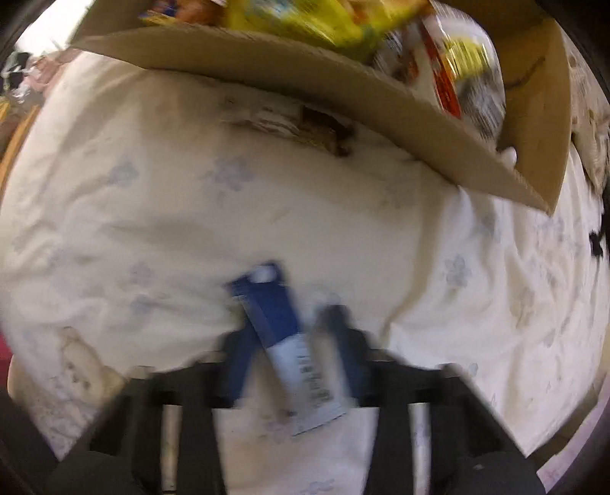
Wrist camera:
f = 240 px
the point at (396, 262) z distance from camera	13.6 centimeters
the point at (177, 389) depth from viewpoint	6.1 centimeters
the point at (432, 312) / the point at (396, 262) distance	4.4 centimeters
